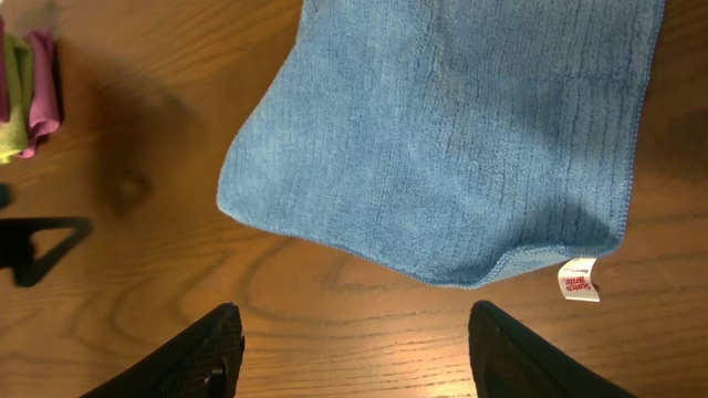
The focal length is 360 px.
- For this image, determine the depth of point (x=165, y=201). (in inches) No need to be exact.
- About 15 in.
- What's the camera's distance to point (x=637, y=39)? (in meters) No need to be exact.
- About 0.20 m.
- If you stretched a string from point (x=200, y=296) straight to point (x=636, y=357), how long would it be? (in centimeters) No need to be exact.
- About 34 cm.
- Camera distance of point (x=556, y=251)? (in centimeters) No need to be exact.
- About 20 cm.
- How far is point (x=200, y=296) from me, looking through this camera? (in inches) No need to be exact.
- About 14 in.
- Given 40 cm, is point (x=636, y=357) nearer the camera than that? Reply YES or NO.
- YES.
